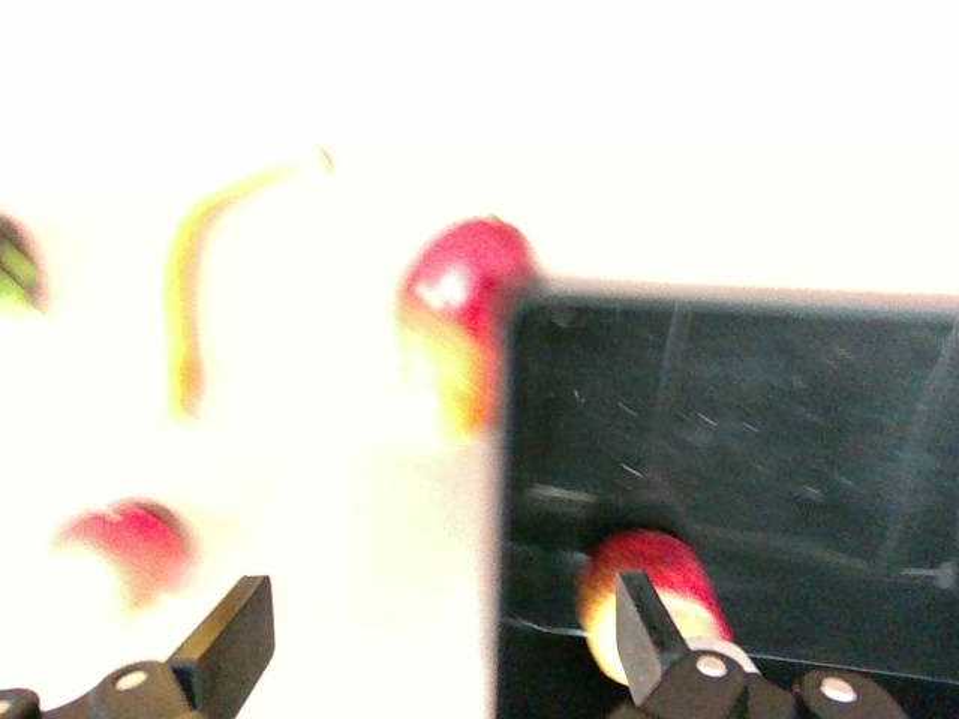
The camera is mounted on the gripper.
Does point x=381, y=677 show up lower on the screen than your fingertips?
yes

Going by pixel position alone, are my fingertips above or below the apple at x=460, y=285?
below

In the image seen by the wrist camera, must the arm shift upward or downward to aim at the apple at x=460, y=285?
up

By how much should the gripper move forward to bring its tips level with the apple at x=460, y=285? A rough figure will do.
roughly 9 centimetres

